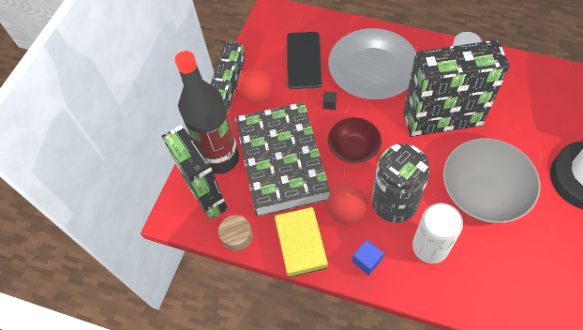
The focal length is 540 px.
Prompt: What distance separates the box at (195,172) from the camera, in centimeters?
Response: The distance between the lens and the box at (195,172) is 86.8 cm.

Prompt: What distance separates the spot at pixel (37,326) from the camera, in centimeters?
Response: The distance between the lens and the spot at pixel (37,326) is 44.4 cm.

Prompt: What distance separates the cube at (367,257) from the camera, in centimeters?
Response: The distance between the lens and the cube at (367,257) is 92.3 cm.

Prompt: What distance separates the spot at pixel (153,169) from the camera, in centimeters?
Response: The distance between the lens and the spot at pixel (153,169) is 144.8 cm.

Prompt: What distance separates the can at (437,232) from the camera, in centimeters?
Response: The distance between the lens and the can at (437,232) is 84.8 cm.

Prompt: What distance separates the cylinder at (235,232) from the camera, in centimeters?
Response: The distance between the lens and the cylinder at (235,232) is 97.1 cm.

Prompt: Which is nearest the camera out of the spot at pixel (509,167) and the spot at pixel (304,57)?
Response: In the comparison between the spot at pixel (509,167) and the spot at pixel (304,57), the closer to the camera is the spot at pixel (509,167).

